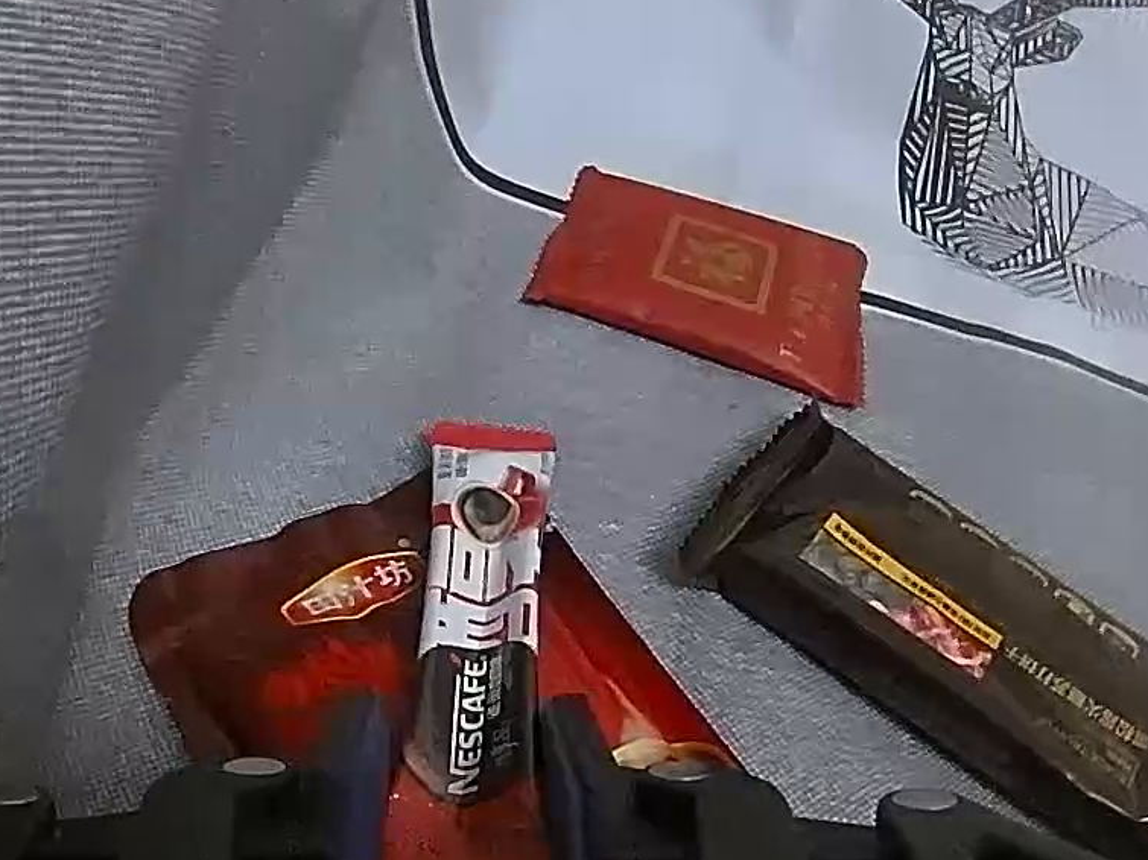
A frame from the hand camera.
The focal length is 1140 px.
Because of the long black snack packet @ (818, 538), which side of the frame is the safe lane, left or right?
Left.
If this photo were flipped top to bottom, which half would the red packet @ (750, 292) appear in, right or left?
Right.
